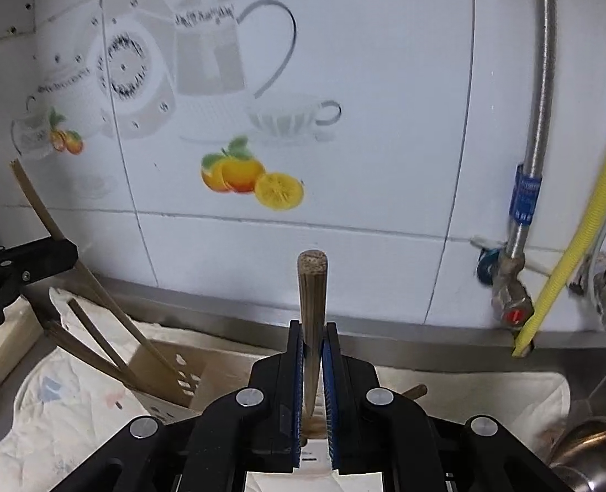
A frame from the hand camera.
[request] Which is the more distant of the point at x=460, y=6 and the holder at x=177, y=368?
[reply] holder at x=177, y=368
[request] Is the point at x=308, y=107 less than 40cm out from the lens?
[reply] yes
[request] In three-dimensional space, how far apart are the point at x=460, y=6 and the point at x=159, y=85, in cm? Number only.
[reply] 26.3
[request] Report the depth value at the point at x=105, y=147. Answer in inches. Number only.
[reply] 12.5
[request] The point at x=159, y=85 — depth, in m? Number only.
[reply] 0.268
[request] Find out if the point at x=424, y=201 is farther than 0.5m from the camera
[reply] no
